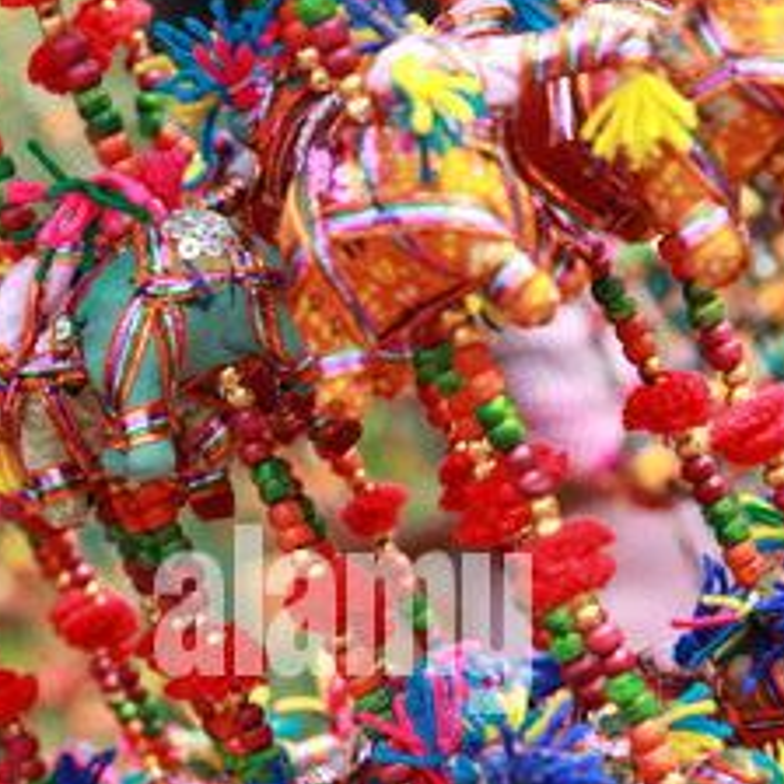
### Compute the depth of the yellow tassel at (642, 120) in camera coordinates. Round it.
Around 67 centimetres.

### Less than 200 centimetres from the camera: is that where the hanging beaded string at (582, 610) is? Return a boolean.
True

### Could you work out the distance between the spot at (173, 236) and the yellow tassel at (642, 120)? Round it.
Around 14 centimetres.

